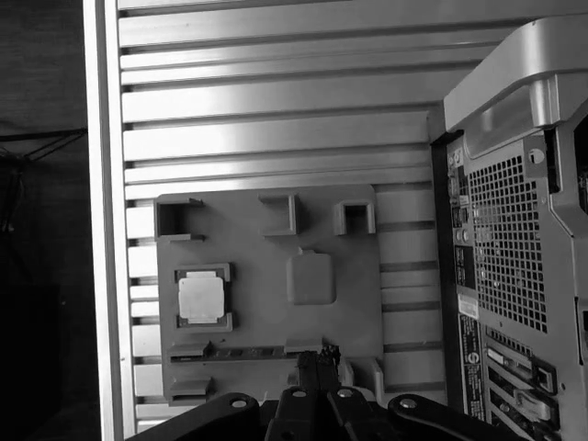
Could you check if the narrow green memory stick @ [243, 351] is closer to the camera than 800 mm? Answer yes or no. Yes.
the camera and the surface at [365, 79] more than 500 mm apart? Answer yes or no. No.
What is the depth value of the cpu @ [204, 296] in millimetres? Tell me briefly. Maybe 344 mm.
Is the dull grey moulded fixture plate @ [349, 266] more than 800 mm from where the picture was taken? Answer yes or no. No.
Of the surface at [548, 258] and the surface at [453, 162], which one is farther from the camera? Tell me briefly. It would be the surface at [453, 162].
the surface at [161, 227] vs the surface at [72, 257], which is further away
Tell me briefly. It would be the surface at [72, 257].
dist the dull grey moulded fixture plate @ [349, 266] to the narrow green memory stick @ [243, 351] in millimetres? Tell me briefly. The distance is about 130 mm.
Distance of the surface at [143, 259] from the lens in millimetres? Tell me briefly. Depth: 369 mm.
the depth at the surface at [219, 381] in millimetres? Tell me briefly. About 357 mm from the camera.
